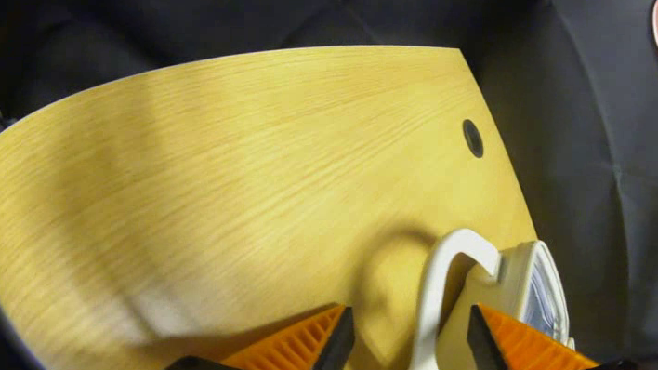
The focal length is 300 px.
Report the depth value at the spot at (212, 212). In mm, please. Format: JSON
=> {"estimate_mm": 106}
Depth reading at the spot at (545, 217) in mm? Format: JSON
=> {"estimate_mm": 409}
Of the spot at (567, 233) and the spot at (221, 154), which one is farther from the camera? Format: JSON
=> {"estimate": "spot at (567, 233)"}
